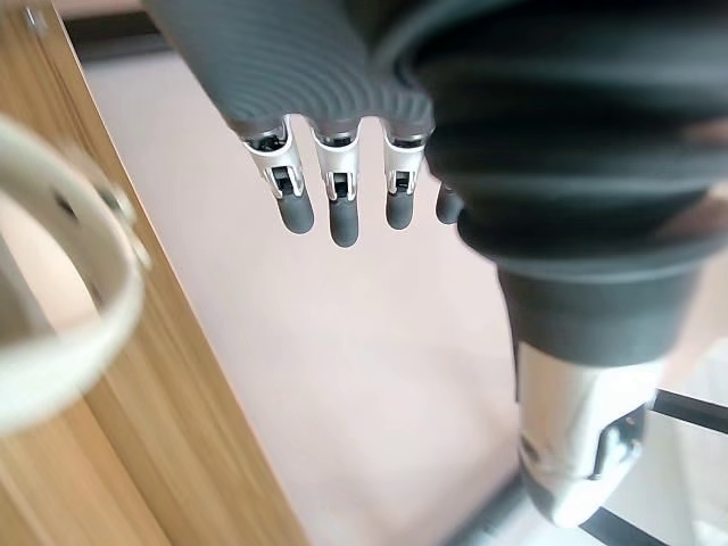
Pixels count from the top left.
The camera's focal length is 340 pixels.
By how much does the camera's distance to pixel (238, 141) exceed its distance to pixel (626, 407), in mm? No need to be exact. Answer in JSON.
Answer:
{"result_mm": 213}
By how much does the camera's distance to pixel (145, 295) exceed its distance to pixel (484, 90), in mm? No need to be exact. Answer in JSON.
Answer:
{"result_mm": 159}
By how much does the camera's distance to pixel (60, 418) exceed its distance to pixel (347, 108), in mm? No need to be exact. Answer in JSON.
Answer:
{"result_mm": 98}
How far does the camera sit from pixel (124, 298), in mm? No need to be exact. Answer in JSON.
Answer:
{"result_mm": 115}
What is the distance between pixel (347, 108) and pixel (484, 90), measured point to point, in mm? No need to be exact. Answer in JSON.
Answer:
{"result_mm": 34}
